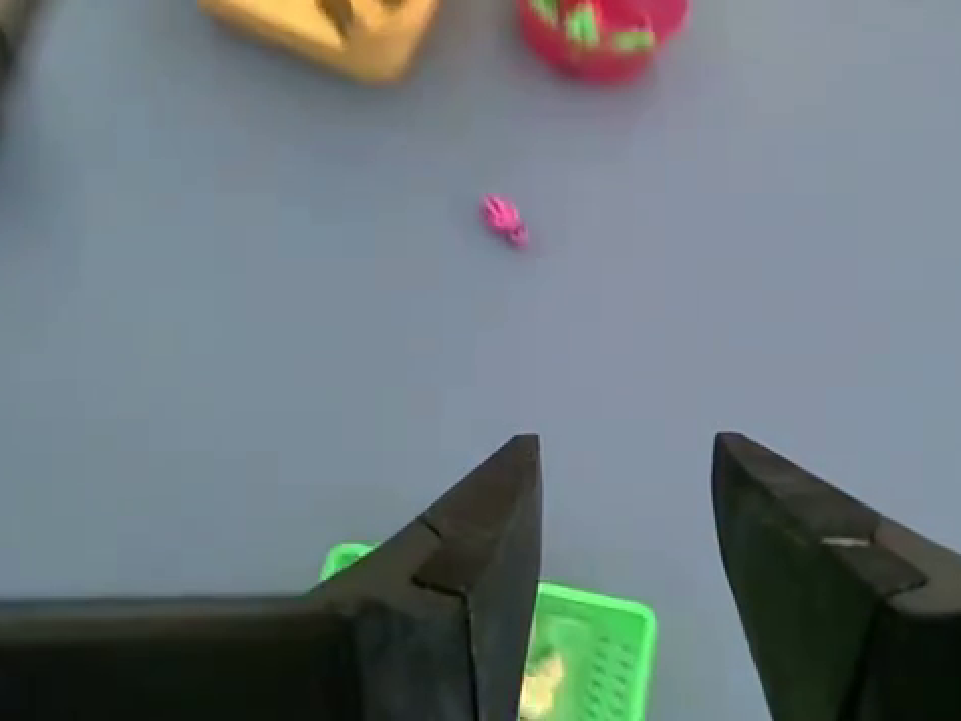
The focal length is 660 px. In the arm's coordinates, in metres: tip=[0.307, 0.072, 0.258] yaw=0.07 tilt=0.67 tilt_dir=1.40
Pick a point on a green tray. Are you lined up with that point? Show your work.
Green tray: pixel (579, 643)
Spot straight below the gripper: (492, 533)
Error right in the picture ≈ 0.046 m
Error up in the picture ≈ -0.056 m
Picture right, in the arm's axes = (cos(yaw), sin(yaw)) = (cos(0.07), sin(0.07)) = (0.998, 0.070)
Picture up, in the arm's axes = (-sin(yaw), cos(yaw)) = (-0.070, 0.998)
Move = error right × picture right + error up × picture up = 0.046 × (0.998, 0.070) + (-0.056) × (-0.070, 0.998) = (0.050, -0.053) m
Goal = tip + move = (0.307, 0.072) + (0.050, -0.053) = (0.357, 0.019) m
Distance to move = √(0.050² + (-0.053)²) = 0.073 m
Lined up (within 0.02 m)? 0.073 ≥ 0.02, so no
